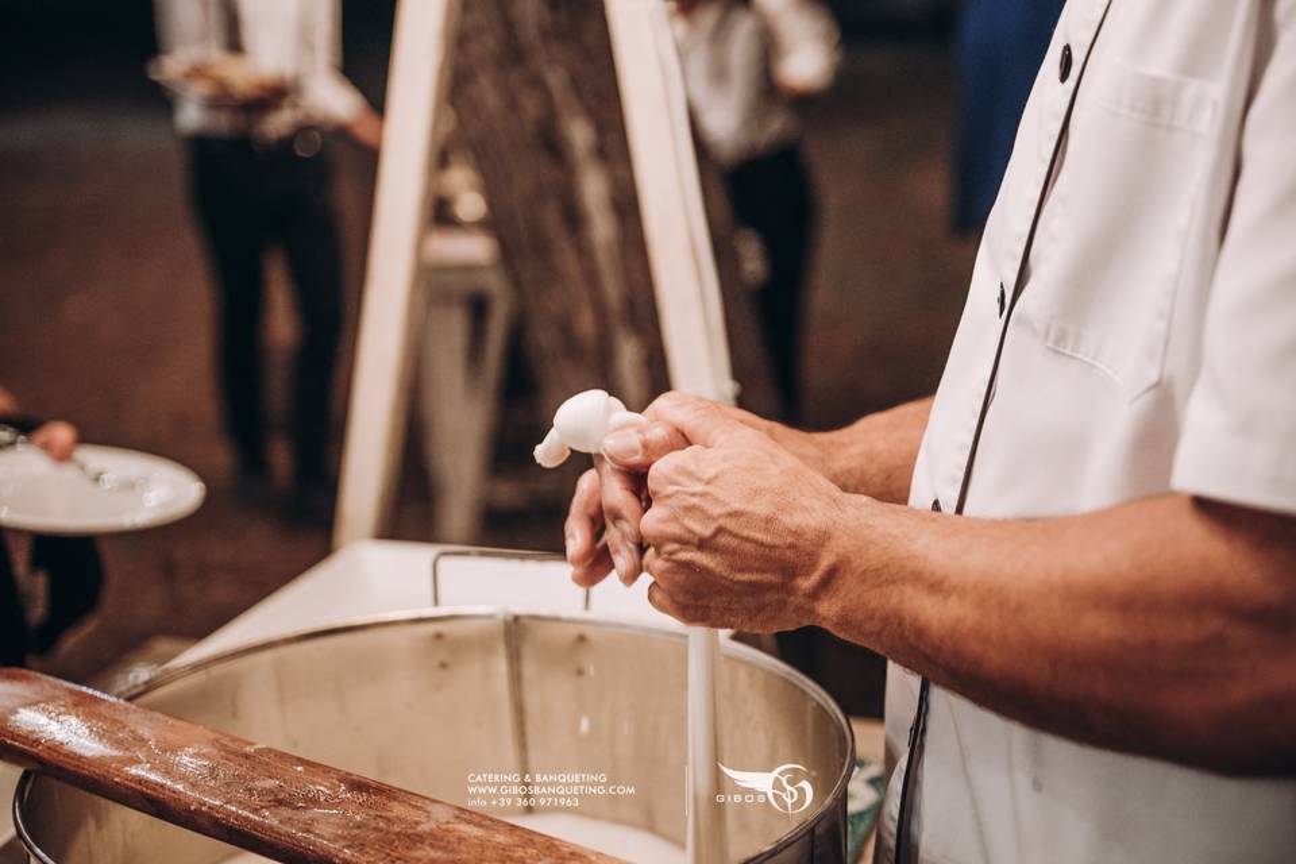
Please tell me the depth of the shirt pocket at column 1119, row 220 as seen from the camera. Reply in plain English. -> The estimated depth of the shirt pocket at column 1119, row 220 from the camera is 82.5 cm.
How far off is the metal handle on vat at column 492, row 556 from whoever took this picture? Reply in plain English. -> The depth of the metal handle on vat at column 492, row 556 is 117.5 cm.
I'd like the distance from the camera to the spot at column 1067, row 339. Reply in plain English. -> The depth at the spot at column 1067, row 339 is 84.5 cm.
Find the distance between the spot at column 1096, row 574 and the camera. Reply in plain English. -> The estimated depth of the spot at column 1096, row 574 from the camera is 77.3 cm.
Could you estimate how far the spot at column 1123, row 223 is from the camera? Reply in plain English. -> The depth at the spot at column 1123, row 223 is 82.5 cm.
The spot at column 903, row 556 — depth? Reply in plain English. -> The spot at column 903, row 556 appears at a camera distance of 82.7 cm.
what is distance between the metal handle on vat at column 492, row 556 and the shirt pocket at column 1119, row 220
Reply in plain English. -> Going straight from the metal handle on vat at column 492, row 556 to the shirt pocket at column 1119, row 220 covers 49.2 cm.
